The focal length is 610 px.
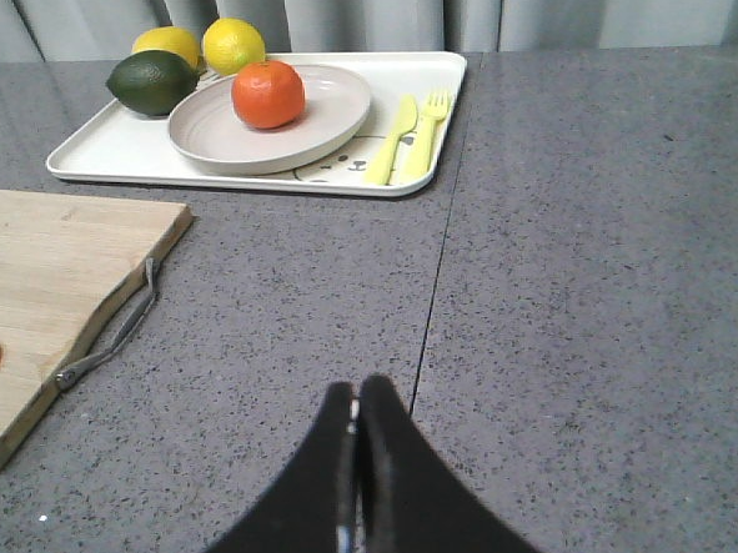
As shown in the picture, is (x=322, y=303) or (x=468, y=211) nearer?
(x=322, y=303)

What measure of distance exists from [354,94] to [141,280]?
0.987 feet

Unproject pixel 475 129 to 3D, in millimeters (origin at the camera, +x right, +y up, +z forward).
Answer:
(98, 136, 568)

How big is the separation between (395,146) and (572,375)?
0.904 feet

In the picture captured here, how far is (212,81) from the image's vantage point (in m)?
0.702

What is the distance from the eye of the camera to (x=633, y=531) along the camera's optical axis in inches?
11.29

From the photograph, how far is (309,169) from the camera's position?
54.3cm

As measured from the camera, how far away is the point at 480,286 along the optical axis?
0.413 metres

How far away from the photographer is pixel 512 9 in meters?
0.666

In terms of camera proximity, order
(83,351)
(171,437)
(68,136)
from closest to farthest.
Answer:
(171,437)
(83,351)
(68,136)

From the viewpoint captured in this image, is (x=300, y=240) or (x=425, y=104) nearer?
(x=300, y=240)

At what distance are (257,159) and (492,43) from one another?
13.40 inches

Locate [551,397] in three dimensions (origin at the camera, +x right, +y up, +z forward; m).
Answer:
(0.100, -0.066, 0.344)

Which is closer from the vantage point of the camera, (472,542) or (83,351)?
(472,542)

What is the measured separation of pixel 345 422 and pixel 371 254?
1.171 feet

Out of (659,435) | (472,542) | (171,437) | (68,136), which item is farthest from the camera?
(68,136)

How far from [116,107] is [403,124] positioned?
1.071 feet

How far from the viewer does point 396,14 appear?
0.696 metres

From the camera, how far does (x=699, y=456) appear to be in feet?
1.016

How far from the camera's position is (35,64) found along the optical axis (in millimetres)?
812

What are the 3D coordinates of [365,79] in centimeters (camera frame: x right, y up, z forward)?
(-0.4, 21.5, 66.6)

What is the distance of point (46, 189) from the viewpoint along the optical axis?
0.567 metres

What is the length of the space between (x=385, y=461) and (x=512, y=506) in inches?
9.50
